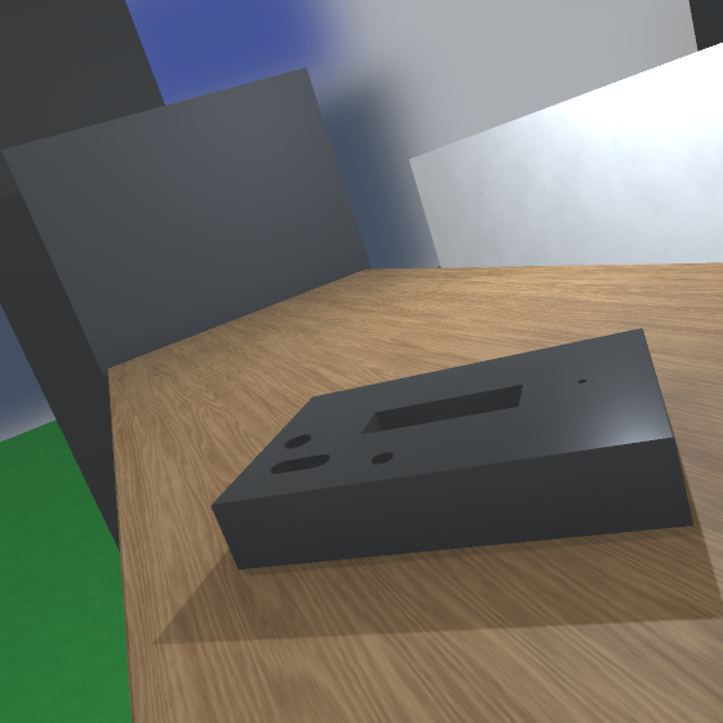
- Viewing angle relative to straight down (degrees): 76°
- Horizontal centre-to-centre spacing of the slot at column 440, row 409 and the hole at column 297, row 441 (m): 0.08 m
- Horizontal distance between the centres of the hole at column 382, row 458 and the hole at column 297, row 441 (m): 0.07 m
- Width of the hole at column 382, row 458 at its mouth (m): 0.01 m
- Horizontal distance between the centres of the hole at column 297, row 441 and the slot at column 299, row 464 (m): 0.03 m
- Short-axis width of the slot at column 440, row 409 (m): 0.03 m
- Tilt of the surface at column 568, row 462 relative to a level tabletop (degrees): 90°
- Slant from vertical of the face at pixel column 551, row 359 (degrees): 90°
